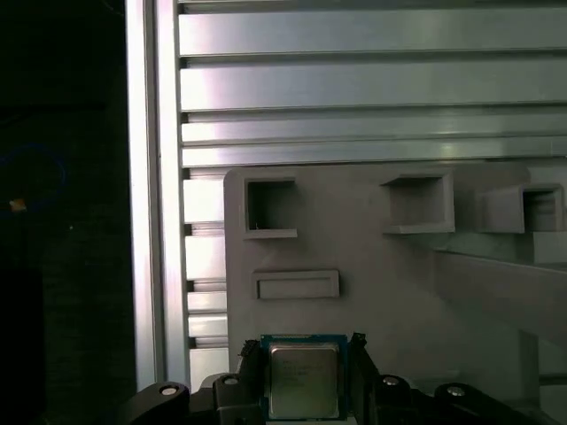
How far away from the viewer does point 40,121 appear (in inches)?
43.47

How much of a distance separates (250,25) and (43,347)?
1231 millimetres

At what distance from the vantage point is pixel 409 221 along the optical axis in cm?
24.5

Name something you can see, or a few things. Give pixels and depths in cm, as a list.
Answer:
- cpu (303, 381): 14.8 cm

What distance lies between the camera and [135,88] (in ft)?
0.821

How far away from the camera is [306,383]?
0.148 m

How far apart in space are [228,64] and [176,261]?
0.148 m

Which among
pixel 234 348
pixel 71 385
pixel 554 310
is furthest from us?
pixel 71 385

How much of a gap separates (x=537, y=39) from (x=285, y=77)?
18.9 cm

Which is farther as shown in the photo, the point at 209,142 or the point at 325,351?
the point at 209,142

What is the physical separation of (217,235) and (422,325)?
0.157 metres

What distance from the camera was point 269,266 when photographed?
0.798 feet

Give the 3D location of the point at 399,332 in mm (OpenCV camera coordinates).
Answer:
(82, 80, 244)

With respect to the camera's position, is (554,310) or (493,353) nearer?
(554,310)

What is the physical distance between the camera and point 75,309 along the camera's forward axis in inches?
42.88

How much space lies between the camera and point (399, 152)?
0.831 ft

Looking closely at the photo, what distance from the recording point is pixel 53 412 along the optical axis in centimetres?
108.2

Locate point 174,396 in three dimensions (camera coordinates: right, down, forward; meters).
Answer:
(-0.032, 0.054, 0.104)
